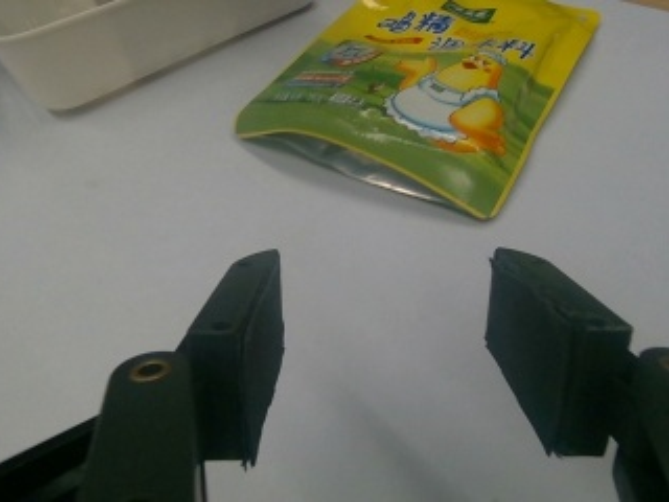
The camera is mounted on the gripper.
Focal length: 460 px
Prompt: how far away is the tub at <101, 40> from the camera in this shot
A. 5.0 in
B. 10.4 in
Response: B

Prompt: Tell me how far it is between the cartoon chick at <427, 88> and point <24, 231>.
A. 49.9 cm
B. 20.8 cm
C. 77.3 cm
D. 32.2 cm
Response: B

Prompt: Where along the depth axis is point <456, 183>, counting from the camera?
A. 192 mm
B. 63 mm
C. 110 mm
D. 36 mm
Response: A

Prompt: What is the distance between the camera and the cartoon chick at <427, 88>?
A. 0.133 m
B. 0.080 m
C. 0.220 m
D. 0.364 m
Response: C

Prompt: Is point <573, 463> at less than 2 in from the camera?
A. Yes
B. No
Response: B

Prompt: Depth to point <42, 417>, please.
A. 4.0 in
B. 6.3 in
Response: B

